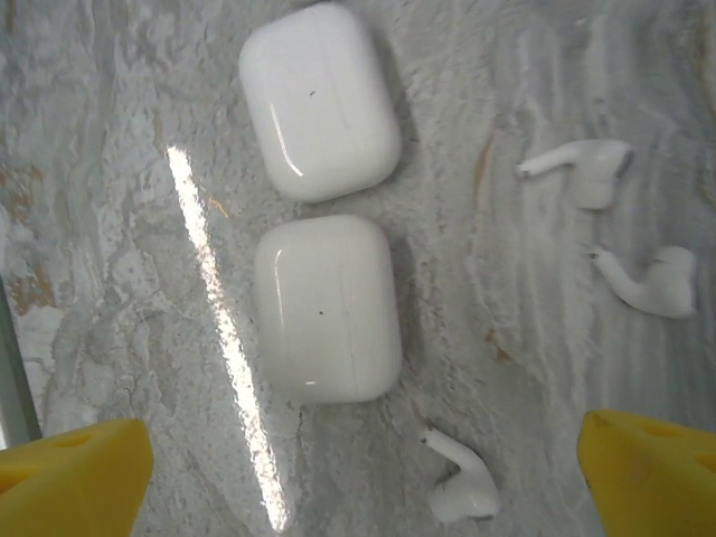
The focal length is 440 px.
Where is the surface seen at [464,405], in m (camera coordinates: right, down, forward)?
(0.036, 0.047, 0.150)

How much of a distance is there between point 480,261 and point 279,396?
0.085 metres

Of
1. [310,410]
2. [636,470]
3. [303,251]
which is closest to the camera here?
[636,470]

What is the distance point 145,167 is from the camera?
15.8 cm

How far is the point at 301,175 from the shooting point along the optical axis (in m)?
0.135

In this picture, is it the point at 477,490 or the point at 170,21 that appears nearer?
the point at 477,490

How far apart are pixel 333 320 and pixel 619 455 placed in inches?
3.08

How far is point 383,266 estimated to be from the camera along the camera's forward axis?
13.4 cm

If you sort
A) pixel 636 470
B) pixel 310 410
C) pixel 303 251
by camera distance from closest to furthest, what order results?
pixel 636 470 < pixel 303 251 < pixel 310 410

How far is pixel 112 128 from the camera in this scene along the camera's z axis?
0.521ft

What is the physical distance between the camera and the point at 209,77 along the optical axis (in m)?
0.156

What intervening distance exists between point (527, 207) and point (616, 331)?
0.051 meters

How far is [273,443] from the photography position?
0.155 metres

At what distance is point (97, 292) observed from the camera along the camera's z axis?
0.159m

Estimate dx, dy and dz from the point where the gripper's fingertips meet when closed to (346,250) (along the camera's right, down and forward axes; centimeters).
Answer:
(-0.5, -4.1, 3.9)

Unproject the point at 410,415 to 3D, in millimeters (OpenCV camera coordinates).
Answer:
(17, 51, 151)

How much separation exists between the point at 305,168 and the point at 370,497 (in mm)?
114

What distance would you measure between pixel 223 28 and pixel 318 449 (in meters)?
0.154

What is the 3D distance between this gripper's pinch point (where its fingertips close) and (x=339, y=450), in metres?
0.066

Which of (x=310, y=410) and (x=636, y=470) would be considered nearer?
(x=636, y=470)

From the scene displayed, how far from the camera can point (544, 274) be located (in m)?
0.147

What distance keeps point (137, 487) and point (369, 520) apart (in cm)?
9.1

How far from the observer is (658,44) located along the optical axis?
14.4cm

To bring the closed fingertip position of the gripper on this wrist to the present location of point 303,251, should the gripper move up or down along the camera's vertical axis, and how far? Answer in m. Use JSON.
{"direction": "up", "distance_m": 0.041}

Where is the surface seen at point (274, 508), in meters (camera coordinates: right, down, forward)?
(-0.031, 0.086, 0.155)

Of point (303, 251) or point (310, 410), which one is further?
point (310, 410)

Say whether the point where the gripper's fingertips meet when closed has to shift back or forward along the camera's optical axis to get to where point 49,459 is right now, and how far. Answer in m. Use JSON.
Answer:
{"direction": "back", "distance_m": 0.021}
